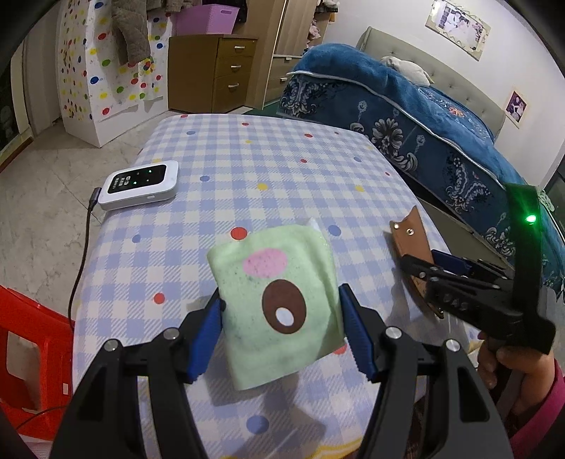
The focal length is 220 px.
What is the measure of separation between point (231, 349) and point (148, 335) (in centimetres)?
7.7

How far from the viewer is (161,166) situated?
0.208 m

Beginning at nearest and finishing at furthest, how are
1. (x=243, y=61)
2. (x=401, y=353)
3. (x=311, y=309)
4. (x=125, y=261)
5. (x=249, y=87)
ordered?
(x=401, y=353) < (x=311, y=309) < (x=125, y=261) < (x=243, y=61) < (x=249, y=87)

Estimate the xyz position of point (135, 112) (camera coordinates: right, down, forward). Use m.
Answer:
(-0.948, -0.817, 0.998)

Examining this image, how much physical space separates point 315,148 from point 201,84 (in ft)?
4.032

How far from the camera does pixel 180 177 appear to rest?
229 mm

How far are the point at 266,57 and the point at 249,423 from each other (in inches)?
67.16

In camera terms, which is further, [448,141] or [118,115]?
[118,115]

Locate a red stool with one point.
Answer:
(28, 353)

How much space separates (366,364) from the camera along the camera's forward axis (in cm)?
6.5

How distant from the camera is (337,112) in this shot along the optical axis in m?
0.521

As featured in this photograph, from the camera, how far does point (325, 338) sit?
10.0cm

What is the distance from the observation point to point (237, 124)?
339 mm

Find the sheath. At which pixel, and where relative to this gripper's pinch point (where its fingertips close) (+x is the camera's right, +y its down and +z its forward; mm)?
(410,240), offset (149, -33, 91)

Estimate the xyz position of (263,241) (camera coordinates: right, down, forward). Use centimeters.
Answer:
(-1.0, 0.2, 11.8)

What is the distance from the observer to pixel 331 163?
0.313 m

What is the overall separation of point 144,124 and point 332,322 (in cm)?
160.5

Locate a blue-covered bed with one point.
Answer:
(424, 124)

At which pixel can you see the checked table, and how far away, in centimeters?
[247, 170], 25.9 centimeters

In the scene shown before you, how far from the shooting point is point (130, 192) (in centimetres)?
18.0

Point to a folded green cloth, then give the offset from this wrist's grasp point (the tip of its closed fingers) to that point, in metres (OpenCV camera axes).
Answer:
(279,304), offset (-0.001, -0.003, -0.029)

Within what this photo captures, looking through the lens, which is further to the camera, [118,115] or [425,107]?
[118,115]
